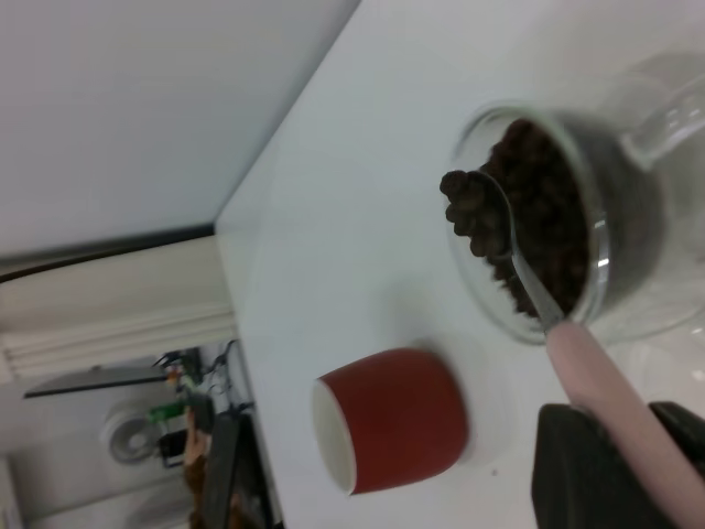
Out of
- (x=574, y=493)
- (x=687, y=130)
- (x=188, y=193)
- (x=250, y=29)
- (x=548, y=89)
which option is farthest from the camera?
(x=188, y=193)

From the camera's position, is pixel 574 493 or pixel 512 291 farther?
pixel 512 291

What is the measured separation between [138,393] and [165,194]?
2085 mm

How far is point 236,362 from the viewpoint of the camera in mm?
1512

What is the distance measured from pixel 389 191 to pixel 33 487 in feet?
8.657

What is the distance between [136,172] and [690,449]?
708 millimetres

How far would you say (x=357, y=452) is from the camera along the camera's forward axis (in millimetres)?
412

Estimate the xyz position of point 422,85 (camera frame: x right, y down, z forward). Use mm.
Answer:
(47, -116, 421)

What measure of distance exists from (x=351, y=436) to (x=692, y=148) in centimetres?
25.1

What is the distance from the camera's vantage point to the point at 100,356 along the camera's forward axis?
3.234 ft

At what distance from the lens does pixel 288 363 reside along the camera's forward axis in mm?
829

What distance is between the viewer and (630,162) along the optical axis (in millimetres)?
215

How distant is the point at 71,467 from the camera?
2.685 metres

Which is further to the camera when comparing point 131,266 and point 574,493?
point 131,266

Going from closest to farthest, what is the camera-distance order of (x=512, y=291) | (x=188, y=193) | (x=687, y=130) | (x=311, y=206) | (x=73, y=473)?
(x=687, y=130) → (x=512, y=291) → (x=311, y=206) → (x=188, y=193) → (x=73, y=473)

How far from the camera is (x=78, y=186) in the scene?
2.437 ft

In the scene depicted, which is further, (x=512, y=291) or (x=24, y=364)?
(x=24, y=364)

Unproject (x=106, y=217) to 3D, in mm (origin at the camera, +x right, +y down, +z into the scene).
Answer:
(-317, -70, 888)

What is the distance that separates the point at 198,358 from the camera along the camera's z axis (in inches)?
76.70

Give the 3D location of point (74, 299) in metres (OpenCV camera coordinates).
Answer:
(-0.390, 0.041, 0.967)

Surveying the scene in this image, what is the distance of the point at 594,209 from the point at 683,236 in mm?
83

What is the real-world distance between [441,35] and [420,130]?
0.063m

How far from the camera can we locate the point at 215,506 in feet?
5.013
